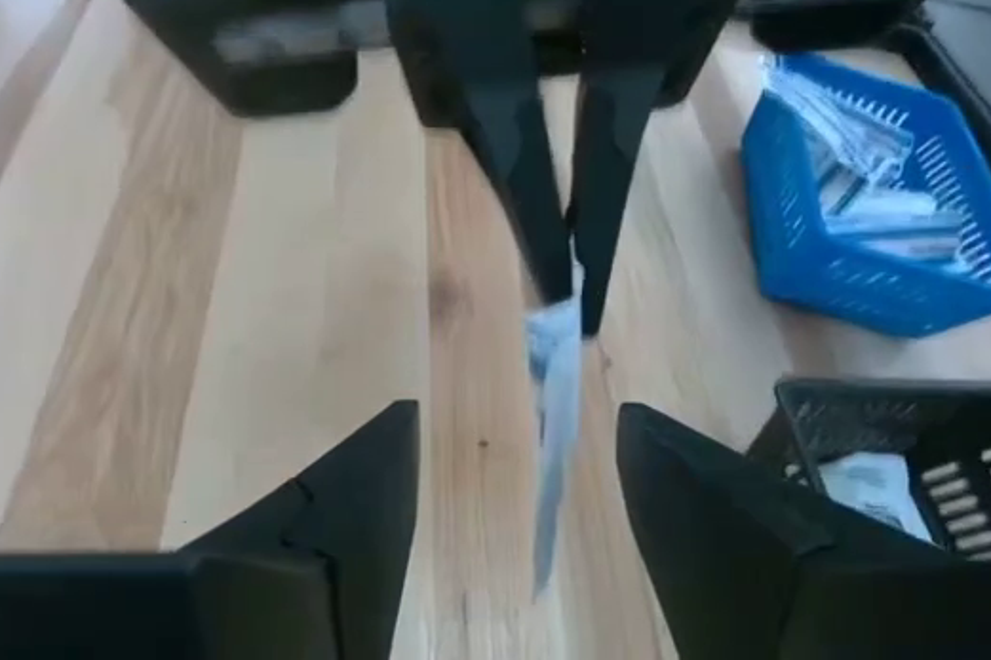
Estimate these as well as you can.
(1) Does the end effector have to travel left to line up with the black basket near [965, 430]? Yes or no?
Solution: no
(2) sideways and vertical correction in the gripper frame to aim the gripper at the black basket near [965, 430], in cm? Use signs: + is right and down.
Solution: 18.9, 7.0
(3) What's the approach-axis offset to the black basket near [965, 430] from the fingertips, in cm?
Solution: 11.6
